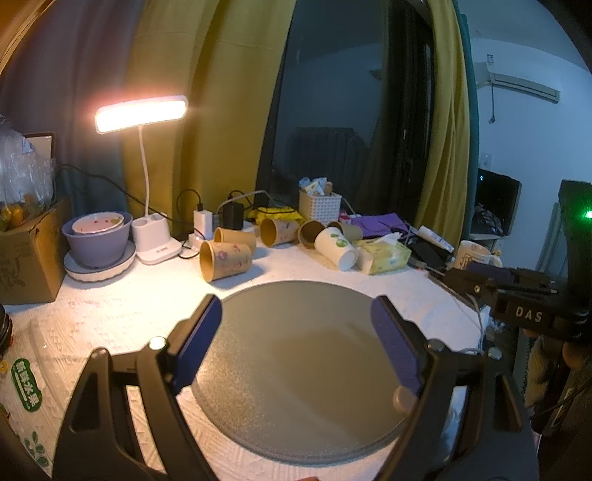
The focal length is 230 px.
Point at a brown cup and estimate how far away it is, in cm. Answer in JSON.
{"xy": [221, 259], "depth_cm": 36.5}
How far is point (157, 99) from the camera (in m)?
0.248
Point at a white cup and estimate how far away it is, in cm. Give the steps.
Position in the image: (332, 244)
Edge pixels: (319, 233), (355, 262)
Size in pixels = sqrt((355 - 319)**2 + (262 - 233)**2) = 46 px
Actual size ~ 10.2 cm
Distance from the camera = focal length * actual size / size in pixels = 230 * 10.2 / 46 = 51.0 cm
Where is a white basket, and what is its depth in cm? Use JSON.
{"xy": [315, 207], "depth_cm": 61.8}
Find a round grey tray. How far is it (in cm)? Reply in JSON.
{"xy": [296, 378], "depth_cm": 22.1}
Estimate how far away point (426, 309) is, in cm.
35.3
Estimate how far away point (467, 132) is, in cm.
86.3
